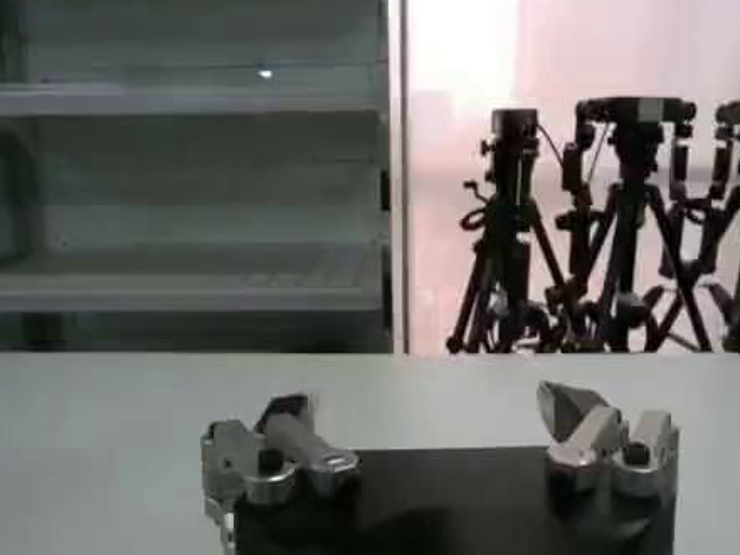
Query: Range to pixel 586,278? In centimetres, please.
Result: 112.7
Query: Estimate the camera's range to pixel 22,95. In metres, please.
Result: 1.029
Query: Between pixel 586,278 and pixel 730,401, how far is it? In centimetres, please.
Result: 68.0
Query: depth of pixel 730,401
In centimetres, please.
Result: 46.8
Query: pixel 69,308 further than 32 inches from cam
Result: Yes
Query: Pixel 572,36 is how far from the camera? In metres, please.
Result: 1.404
